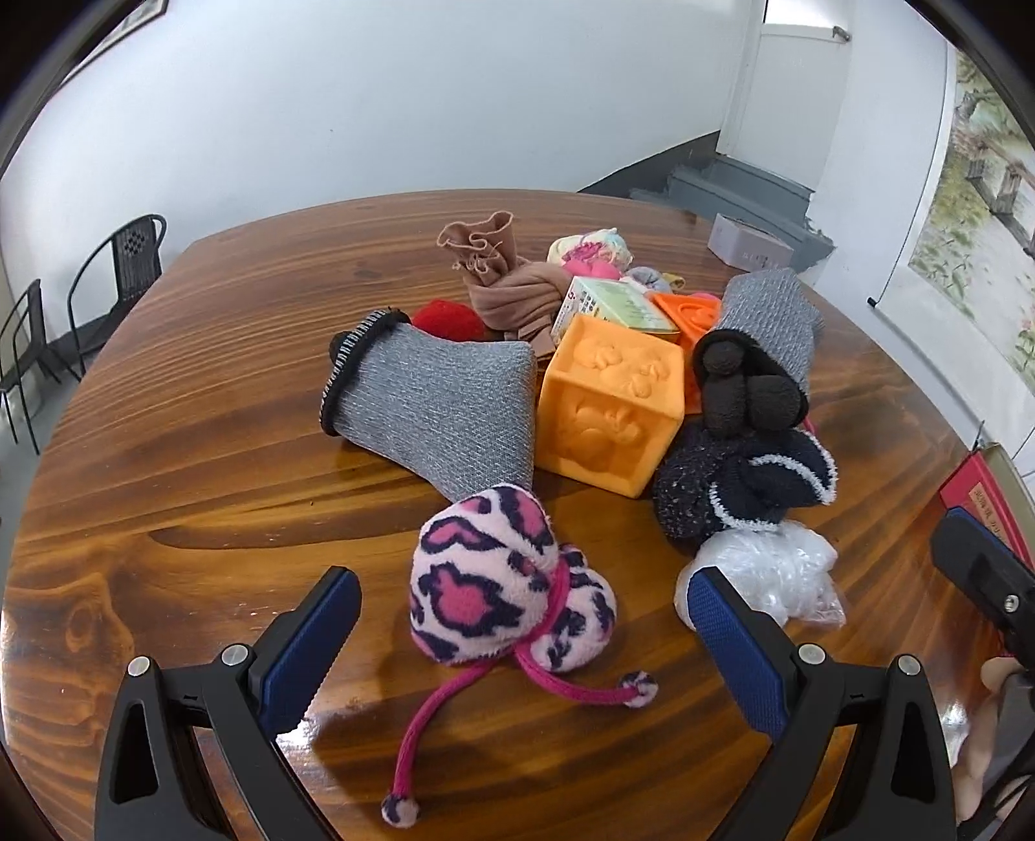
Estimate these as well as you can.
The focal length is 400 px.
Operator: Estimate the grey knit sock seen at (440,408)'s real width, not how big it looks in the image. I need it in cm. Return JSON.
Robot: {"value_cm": 5.9}
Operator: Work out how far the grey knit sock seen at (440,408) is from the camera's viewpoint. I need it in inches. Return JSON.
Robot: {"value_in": 5.8}
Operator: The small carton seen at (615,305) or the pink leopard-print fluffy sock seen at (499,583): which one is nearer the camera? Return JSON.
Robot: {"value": "pink leopard-print fluffy sock"}
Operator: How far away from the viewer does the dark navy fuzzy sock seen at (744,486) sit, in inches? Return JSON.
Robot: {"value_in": 5.2}
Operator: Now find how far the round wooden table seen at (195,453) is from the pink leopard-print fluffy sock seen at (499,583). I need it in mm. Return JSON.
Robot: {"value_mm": 186}
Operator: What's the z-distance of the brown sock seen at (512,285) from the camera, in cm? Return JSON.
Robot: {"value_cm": 21.7}
